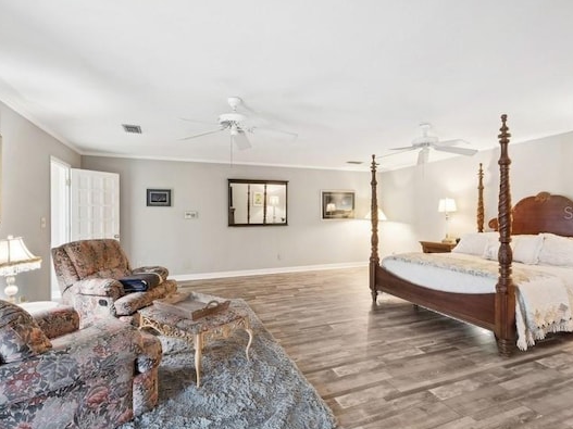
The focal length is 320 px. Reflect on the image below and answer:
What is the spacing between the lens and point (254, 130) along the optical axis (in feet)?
13.4

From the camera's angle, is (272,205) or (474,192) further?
(272,205)

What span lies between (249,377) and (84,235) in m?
3.93

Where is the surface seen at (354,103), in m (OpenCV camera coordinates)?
(0.68, -1.10, 3.14)

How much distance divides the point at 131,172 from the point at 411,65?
521cm

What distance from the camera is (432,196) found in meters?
6.43

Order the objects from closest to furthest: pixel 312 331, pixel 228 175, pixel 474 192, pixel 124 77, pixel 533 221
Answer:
pixel 124 77 < pixel 312 331 < pixel 533 221 < pixel 474 192 < pixel 228 175

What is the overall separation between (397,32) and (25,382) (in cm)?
272

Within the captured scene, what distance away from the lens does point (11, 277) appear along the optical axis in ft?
8.88

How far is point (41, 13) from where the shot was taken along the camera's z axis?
1.74m

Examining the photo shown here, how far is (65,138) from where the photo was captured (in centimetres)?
459

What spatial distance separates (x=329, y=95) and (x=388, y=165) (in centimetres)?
458

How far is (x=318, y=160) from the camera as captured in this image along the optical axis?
253 inches

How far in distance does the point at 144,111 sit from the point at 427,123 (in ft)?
10.6

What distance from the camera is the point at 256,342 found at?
10.3 feet

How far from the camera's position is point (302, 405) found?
2109 millimetres

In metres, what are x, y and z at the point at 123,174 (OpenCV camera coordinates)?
(-2.98, -0.74, 5.87)

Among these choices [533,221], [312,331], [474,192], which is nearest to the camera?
[312,331]

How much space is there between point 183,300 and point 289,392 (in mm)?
1267

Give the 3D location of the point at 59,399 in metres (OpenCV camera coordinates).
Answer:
(-1.16, 0.95, 1.66)

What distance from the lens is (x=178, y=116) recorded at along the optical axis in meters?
3.57

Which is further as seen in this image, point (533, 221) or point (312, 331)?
point (533, 221)

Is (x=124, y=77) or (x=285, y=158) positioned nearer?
(x=124, y=77)
